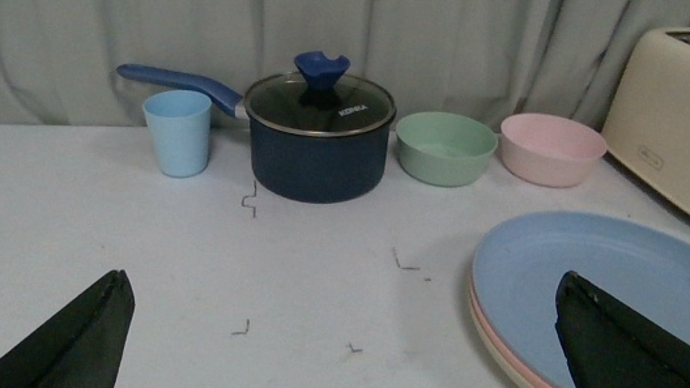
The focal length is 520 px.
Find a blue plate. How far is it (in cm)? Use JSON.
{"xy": [650, 269], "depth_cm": 46.5}
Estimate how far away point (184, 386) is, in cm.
37.4
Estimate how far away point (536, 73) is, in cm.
67.6
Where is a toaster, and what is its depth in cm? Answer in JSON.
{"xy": [654, 131], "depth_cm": 59.6}
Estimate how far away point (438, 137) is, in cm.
68.2
